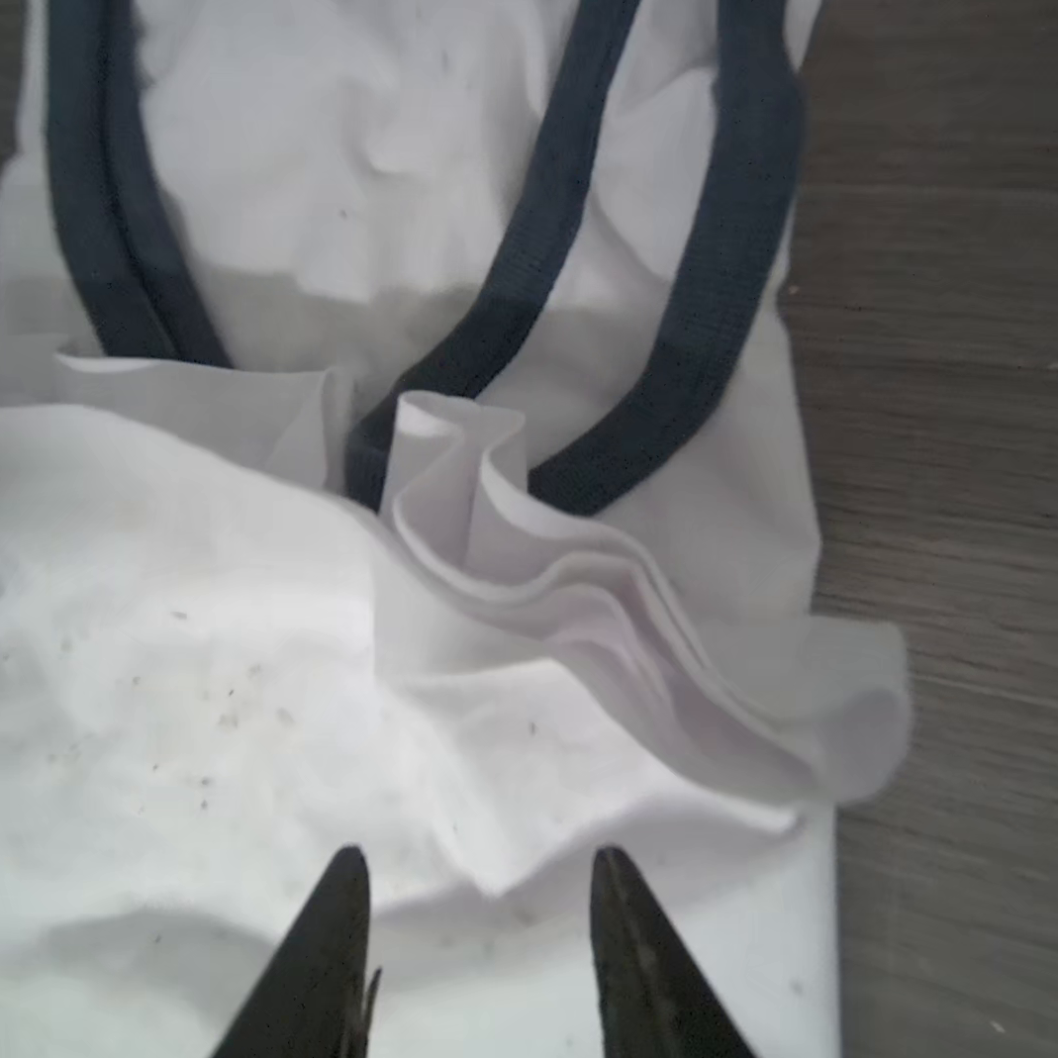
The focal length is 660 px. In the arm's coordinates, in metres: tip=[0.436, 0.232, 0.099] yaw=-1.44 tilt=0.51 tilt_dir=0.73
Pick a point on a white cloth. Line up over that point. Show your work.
White cloth: at (252, 676)
Spot straight below the gripper: (580, 688)
Gap right in the image ≈ -0.071 m
Gap up in the image ≈ 0.007 m
Image right, in the arm's axes = (cos(yaw), sin(yaw)) = (cos(-1.44), sin(-1.44)) = (0.130, -0.991)
Image up, in the arm's axes = (-sin(yaw), cos(yaw)) = (0.991, 0.130)
Move = gap right * image right + gap up * image up = -0.071 * (0.130, -0.991) + 0.007 * (0.991, 0.130) = (-0.002, 0.071) m
Target = tip + move = (0.436, 0.232) + (-0.002, 0.071) = (0.434, 0.303) m
Distance to move = sqrt((-0.002)^2 + 0.071^2) = 0.071 m
Lined up already (within 0.02 m)? 0.071 >= 0.02, so no
